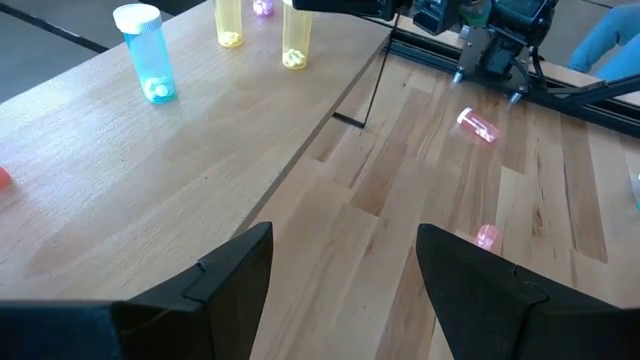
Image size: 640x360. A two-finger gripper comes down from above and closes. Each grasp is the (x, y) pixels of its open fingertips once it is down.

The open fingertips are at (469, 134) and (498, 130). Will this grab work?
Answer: Yes

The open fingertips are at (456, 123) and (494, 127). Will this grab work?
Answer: No

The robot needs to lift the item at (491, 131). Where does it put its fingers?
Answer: [[473, 141], [490, 121]]

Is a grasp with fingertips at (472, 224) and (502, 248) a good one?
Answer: Yes

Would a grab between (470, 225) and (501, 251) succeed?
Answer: Yes

